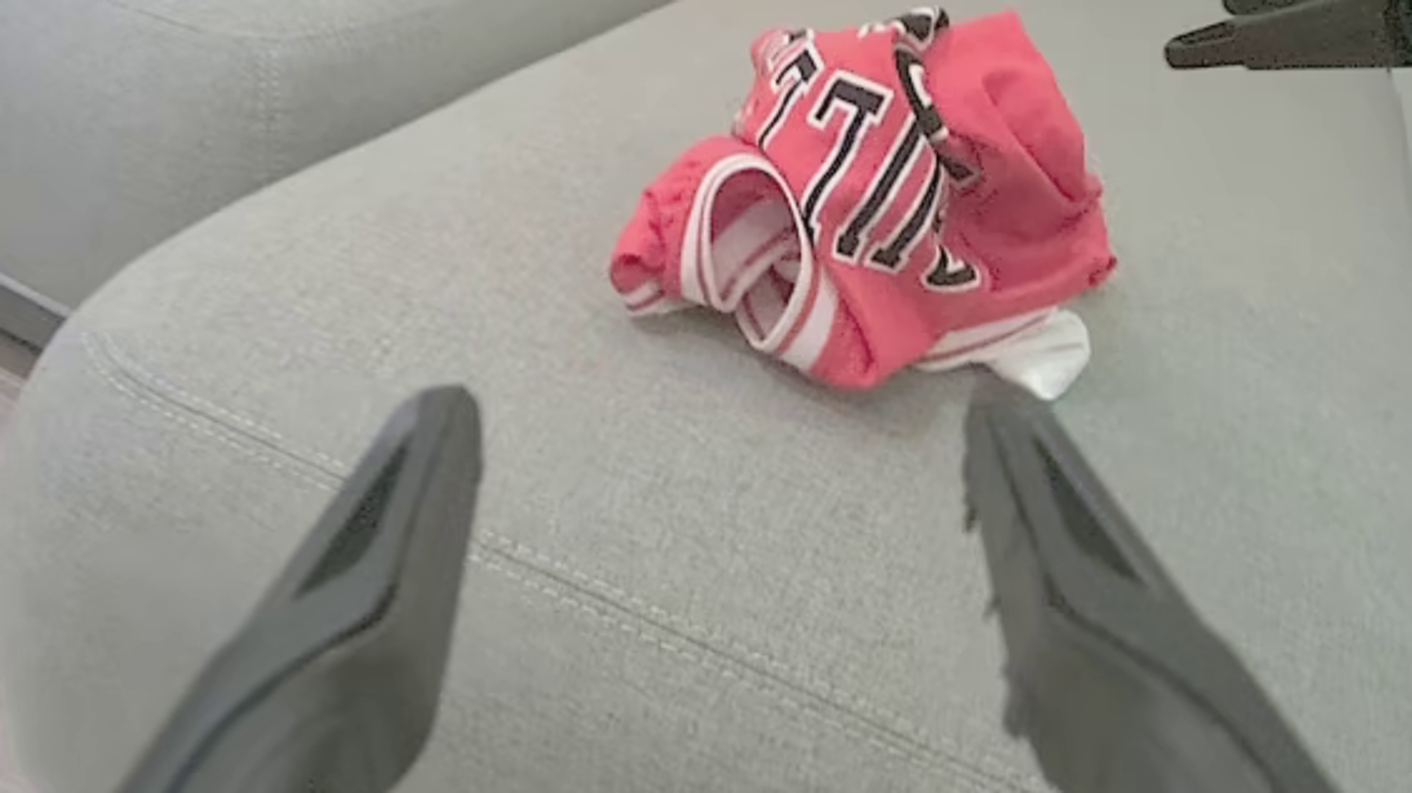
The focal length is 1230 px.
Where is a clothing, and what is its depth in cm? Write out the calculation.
Pixel: (877, 221)
Endpoints: (651, 187), (1101, 208)
Size in pixels = √((1101 − 651)² + (208 − 187)²) = 450 px
Actual size ≈ 16.1 cm
Depth = focal length × actual size ÷ size in pixels = 1230 × 16.1 ÷ 450 = 44.0 cm
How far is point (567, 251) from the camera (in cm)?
49.6
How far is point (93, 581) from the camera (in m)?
0.444
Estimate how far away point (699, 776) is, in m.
0.363
